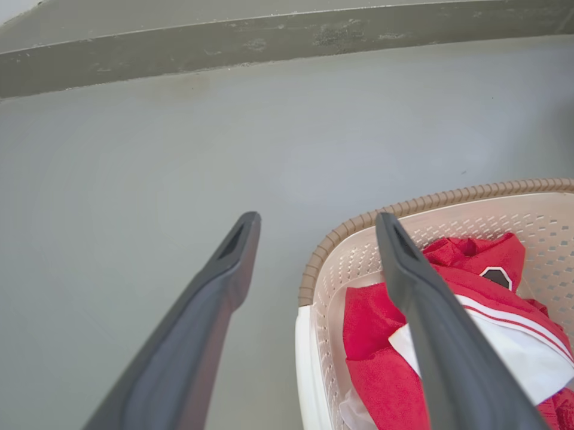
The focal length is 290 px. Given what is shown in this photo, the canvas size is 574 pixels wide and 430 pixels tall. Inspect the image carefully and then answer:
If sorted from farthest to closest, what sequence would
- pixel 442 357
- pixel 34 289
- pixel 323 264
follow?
pixel 34 289, pixel 323 264, pixel 442 357

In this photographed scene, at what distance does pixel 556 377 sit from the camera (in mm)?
228

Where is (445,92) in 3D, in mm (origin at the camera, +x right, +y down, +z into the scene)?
(251, -195, 436)

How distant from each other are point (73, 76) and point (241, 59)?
0.878ft

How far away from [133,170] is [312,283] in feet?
1.086

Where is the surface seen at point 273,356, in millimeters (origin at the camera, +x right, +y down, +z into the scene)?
(-14, 151, 316)

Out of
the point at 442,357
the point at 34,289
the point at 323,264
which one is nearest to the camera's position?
the point at 442,357

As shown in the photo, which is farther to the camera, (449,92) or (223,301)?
(449,92)

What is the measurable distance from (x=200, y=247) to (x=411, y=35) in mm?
473

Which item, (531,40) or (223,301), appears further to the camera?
(531,40)

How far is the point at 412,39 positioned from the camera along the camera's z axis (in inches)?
18.37

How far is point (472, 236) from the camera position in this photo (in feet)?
0.903

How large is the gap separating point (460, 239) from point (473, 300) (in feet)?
0.194

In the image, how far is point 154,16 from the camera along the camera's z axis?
1.416 ft

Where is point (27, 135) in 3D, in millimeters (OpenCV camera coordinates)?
(-395, -122, 451)

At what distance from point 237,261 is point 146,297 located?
1.020ft

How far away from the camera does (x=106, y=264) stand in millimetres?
367

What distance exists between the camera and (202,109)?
450 mm

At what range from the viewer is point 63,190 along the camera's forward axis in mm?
410

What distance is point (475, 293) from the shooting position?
0.250m

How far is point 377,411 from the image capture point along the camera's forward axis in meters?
0.240

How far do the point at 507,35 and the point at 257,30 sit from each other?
0.441 m

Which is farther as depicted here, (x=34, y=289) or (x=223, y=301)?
(x=34, y=289)
